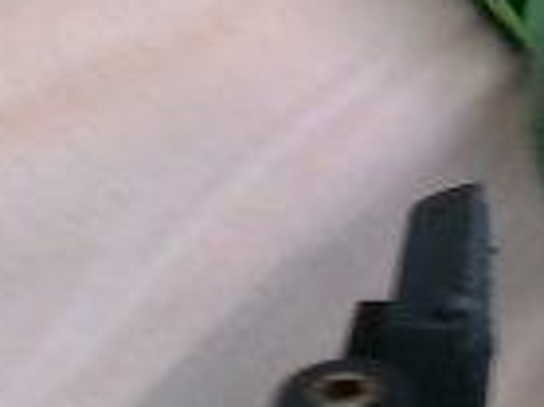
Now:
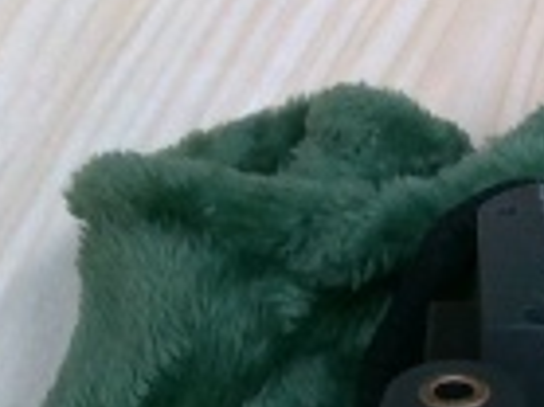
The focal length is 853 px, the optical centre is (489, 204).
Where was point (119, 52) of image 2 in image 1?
out of view
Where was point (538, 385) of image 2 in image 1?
on the gripper
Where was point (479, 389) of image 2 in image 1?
on the gripper
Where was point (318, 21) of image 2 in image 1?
out of view
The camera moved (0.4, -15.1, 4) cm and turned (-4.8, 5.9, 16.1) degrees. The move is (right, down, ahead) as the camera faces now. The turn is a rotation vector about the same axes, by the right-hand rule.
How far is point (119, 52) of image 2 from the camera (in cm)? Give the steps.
Same point in image 1: out of view, so can't triangulate
Depth by eye ≈ 21.3 cm
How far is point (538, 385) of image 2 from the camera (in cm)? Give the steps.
Same point in image 1: it moves with the camera, so can't triangulate
Depth by eye ≈ 7.8 cm
